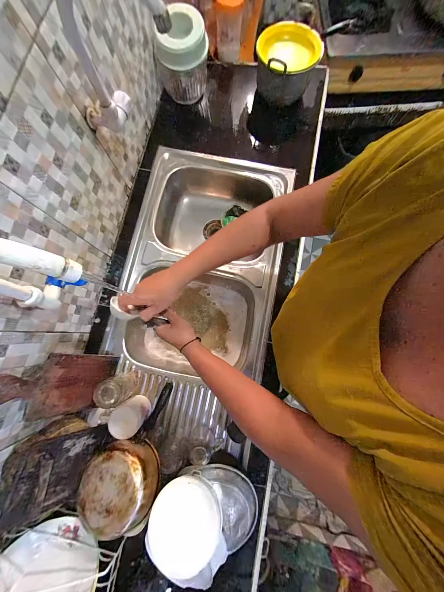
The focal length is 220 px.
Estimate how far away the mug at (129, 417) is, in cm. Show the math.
Opposite edges: (109, 433), (149, 401)
True size: about 14.0 cm
Size in pixels = sqrt((149 - 109)^2 + (433 - 401)^2) = 51 px
Depth = focal length * true size / size in pixels = 220 * 14.0 / 51 = 60.4 cm
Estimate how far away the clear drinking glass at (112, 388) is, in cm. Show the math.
Opposite edges: (92, 401), (137, 379)
True size: about 13.6 cm
Size in pixels = sqrt((137 - 92)^2 + (401 - 379)^2) = 50 px
Depth = focal length * true size / size in pixels = 220 * 13.6 / 50 = 59.8 cm
